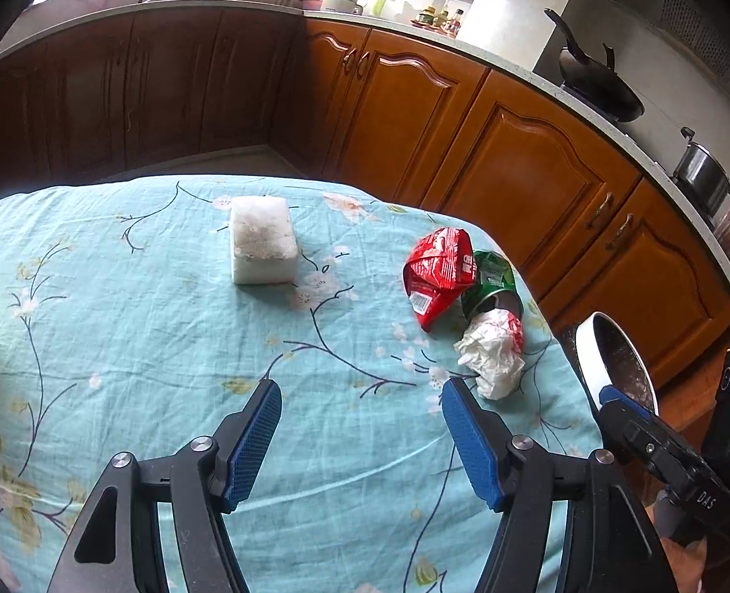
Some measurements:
Query: need distance pixel (307, 358) to pixel (468, 225)
Answer in m. Leave out the unit.
Result: 0.321
Query: the depth at pixel (213, 234), in m? Leave out the unit.
Result: 0.249
Query: how far away is pixel (468, 225) from the camera in this shot
Answer in m. Leave out the unit.
Result: 0.419
Query: For this photo, is pixel (408, 475) or pixel (547, 299) closer to the camera?
Result: pixel (408, 475)
